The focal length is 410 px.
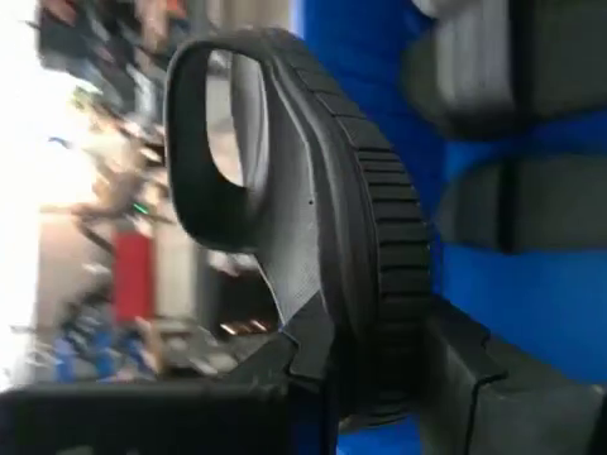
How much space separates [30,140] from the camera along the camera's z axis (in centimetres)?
351.3

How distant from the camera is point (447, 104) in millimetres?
365

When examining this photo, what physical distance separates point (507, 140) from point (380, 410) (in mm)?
411

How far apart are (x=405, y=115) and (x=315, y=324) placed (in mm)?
410

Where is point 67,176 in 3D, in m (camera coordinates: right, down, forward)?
(-1.959, -0.427, 3.602)

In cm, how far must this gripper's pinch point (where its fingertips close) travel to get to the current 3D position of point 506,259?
37.4

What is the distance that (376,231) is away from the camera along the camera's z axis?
0.287 feet

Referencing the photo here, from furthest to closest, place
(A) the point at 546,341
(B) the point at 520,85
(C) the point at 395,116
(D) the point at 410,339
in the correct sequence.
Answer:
(C) the point at 395,116, (A) the point at 546,341, (B) the point at 520,85, (D) the point at 410,339

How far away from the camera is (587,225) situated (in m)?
0.323

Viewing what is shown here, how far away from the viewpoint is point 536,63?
31.3 cm

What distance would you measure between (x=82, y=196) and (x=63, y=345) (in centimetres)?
127.2

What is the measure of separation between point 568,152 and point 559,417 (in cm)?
39.3

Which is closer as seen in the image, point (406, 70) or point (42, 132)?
point (406, 70)

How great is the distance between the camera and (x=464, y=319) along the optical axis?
7.8cm

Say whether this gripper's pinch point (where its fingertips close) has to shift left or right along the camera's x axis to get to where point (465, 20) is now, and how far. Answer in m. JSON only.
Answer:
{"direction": "right", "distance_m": 0.123}

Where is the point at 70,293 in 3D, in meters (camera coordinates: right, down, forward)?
(-1.956, 0.562, 3.624)

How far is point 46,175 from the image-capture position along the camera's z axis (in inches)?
140.49

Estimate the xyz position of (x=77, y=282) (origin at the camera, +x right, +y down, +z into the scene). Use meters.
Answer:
(-1.902, 0.468, 3.640)

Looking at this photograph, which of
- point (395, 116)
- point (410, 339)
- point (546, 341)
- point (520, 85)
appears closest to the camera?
point (410, 339)

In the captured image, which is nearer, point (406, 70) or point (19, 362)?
point (406, 70)

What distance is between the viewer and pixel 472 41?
0.334 metres

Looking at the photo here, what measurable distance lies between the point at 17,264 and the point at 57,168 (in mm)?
857

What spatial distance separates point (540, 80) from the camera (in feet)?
1.023

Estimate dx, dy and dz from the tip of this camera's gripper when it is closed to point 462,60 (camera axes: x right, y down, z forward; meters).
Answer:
(0.118, -0.166, 0.236)

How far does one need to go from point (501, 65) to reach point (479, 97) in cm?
3.0

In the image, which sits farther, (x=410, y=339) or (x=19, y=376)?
(x=19, y=376)

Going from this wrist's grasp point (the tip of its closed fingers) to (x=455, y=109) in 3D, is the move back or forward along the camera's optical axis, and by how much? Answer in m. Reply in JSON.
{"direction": "forward", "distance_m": 0.248}
